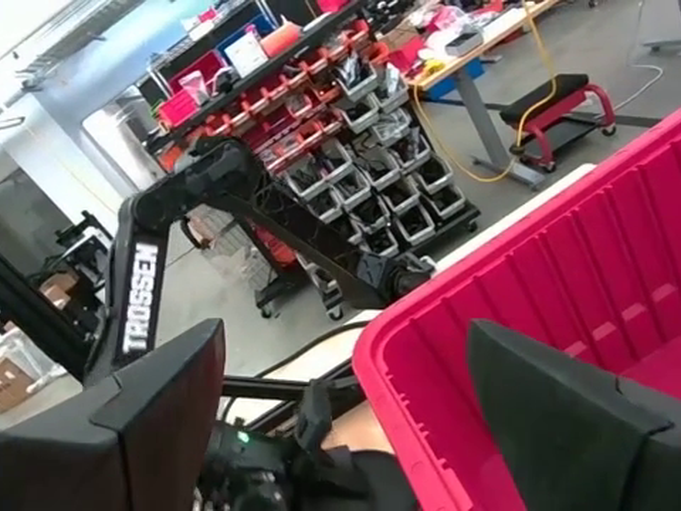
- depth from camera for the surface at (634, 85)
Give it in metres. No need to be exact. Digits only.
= 2.6
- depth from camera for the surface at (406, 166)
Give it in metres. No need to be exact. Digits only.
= 2.2
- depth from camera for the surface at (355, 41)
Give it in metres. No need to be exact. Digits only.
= 1.9
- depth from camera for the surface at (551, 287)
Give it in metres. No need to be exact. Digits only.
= 0.4
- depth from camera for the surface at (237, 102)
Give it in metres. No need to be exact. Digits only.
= 2.0
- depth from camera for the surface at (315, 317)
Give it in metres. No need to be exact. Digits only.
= 2.5
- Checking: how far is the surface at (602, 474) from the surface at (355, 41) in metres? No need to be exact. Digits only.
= 2.1
